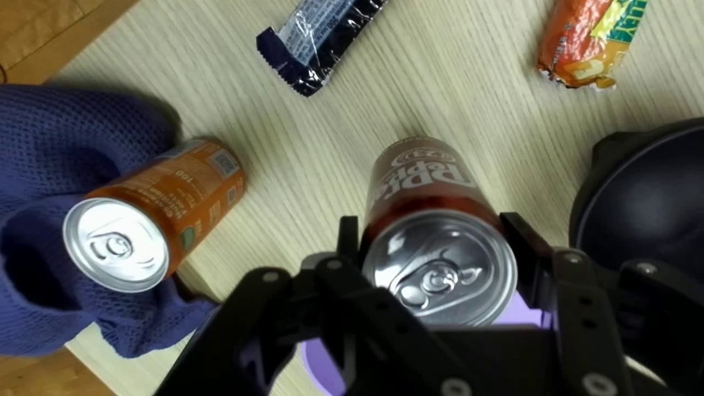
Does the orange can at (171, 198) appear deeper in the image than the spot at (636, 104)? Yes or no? no
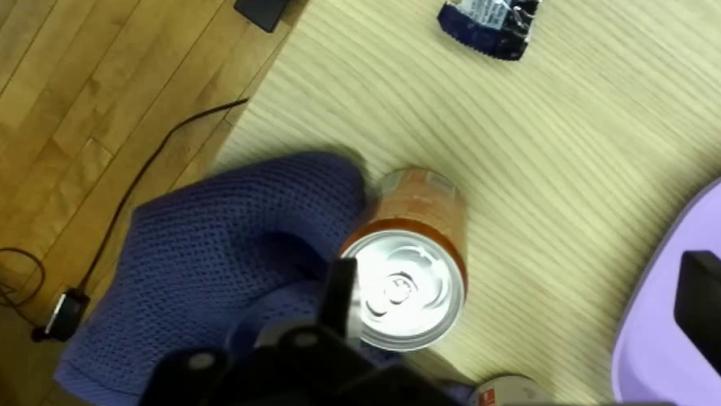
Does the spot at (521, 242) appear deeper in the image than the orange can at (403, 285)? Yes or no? yes
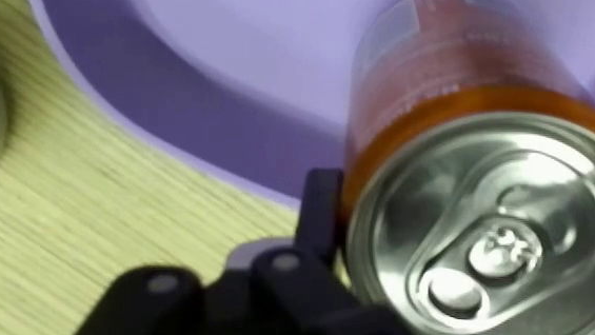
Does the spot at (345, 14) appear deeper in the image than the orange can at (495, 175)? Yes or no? yes
